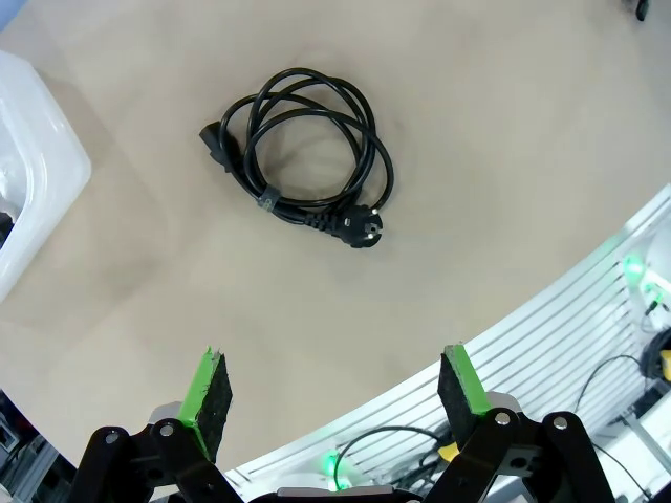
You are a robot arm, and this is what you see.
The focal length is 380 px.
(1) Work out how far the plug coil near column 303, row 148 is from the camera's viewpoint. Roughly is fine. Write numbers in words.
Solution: thirty-two centimetres
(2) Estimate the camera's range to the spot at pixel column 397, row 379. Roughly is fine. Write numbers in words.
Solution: thirty-nine centimetres
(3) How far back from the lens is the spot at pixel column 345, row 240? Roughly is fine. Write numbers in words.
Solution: thirty-one centimetres
